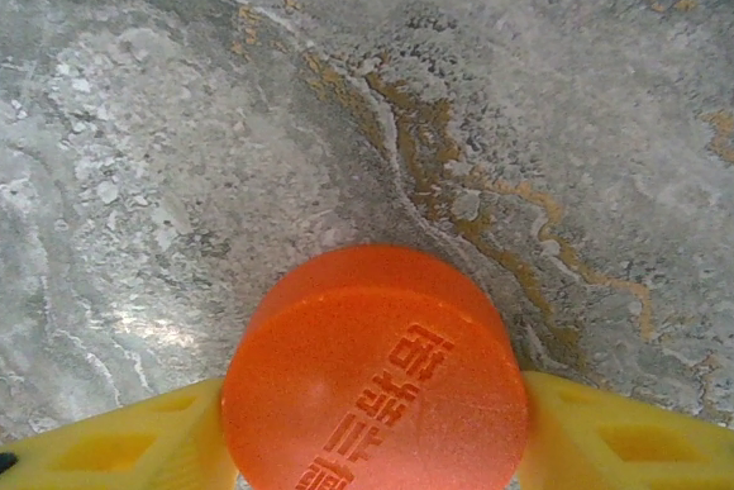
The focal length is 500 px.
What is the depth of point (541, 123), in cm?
8.3
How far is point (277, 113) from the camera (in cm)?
8.4
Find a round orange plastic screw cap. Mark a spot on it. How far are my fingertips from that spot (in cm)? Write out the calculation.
Where the fingertips would meet: at (375, 399), depth ≈ 9.3 cm
Round orange plastic screw cap: at (375, 394), depth ≈ 7.9 cm
Forward = object depth - fingertip depth = 7.9 - 9.3 = -1.4 cm
Right of the fingertips ≈ 0.0 cm
Down from the fingertips ≈ -0.6 cm
Straight-line distance = √(forward² + right² + down²) = √((-1.4)² + 0.0² + (-0.6)²) = 1.5 cm
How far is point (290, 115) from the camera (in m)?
0.084
